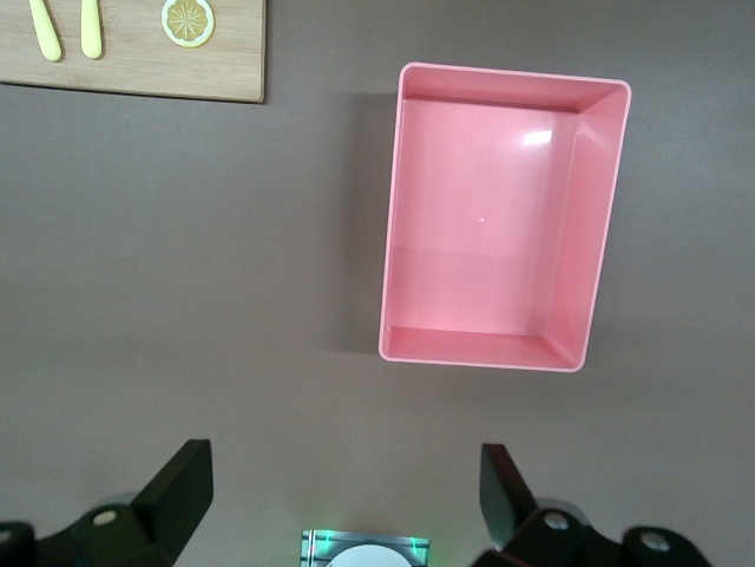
width of the bin in scene: 25.3 cm.
camera depth of the bin: 50.0 cm.
Distance (the board near (130, 71), the bin near (596, 213)): 56.1 cm.
depth to the board: 53.3 cm.
